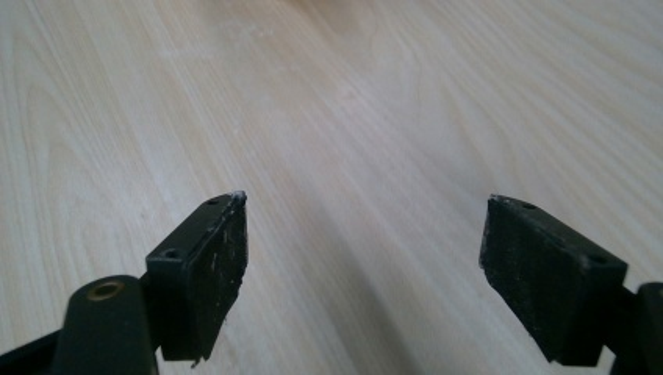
The camera sees the spot at pixel column 293, row 71 at a depth of 19 cm.
The spot at pixel column 83, row 107 lies at roughly 18 cm from the camera.
Between the spot at pixel column 247, row 317 and the spot at pixel column 322, row 152, the one closer to the camera is the spot at pixel column 247, row 317.
Taking depth into account, the spot at pixel column 83, row 107 and the spot at pixel column 322, row 152 are 13 cm apart.
The spot at pixel column 293, row 163 lies at roughly 17 cm from the camera.
The estimated depth of the spot at pixel column 504, row 21 from the camera is 19 cm.
